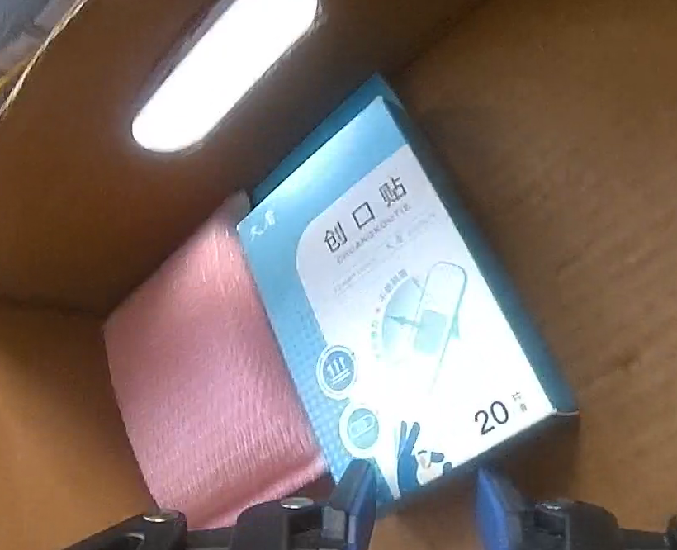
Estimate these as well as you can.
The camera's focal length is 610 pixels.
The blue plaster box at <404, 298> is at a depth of 152 mm.
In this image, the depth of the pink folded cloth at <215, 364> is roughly 203 mm.
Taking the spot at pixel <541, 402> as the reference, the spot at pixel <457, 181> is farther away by 63 mm.
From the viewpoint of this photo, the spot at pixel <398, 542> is 182 mm away.
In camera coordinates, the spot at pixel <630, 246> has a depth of 152 mm.
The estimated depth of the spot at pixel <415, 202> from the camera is 162 mm.
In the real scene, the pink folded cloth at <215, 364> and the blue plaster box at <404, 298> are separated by 81 mm, point to point.
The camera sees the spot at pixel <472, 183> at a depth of 185 mm.
